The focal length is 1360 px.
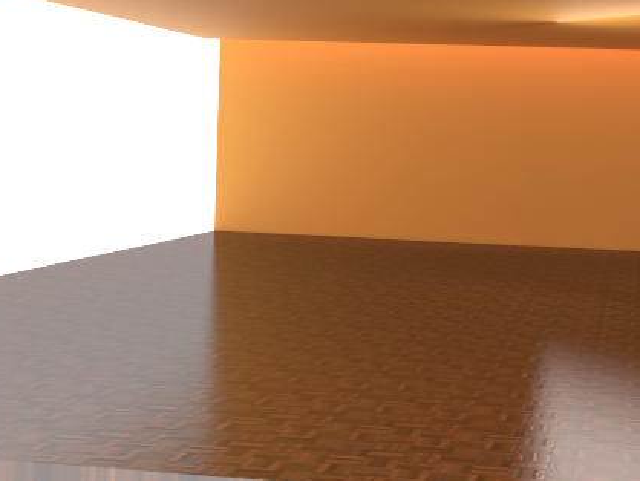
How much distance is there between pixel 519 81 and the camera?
38.6 ft

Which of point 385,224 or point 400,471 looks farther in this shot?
point 385,224

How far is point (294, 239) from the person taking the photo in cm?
1175

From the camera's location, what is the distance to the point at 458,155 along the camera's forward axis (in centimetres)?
1194

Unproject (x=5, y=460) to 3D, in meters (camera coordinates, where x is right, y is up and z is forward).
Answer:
(-0.87, -0.61, 3.88)

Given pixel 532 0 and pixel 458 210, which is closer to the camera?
pixel 532 0

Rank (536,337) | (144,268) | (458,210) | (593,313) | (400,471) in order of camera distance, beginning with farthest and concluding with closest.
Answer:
(458,210) > (144,268) > (593,313) > (536,337) > (400,471)

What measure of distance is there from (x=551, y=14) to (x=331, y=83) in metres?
4.11

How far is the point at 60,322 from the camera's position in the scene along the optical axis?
653 cm

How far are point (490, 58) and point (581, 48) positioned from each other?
91 centimetres

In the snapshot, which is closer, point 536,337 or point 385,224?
point 536,337

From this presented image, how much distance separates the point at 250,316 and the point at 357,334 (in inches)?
29.4

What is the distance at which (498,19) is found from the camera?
345 inches

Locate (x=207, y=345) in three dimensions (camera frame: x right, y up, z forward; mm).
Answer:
(-483, -452, 5955)

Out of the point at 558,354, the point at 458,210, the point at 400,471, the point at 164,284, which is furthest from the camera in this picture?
the point at 458,210

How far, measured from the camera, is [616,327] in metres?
6.85

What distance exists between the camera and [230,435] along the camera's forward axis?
13.9 feet

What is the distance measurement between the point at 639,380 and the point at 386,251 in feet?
18.2

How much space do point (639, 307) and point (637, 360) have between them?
1.94m

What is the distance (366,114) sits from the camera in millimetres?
12104

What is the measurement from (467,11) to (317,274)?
6.53 feet

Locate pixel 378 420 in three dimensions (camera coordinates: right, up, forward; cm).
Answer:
(20, -59, 450)

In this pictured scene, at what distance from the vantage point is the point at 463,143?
11918 mm
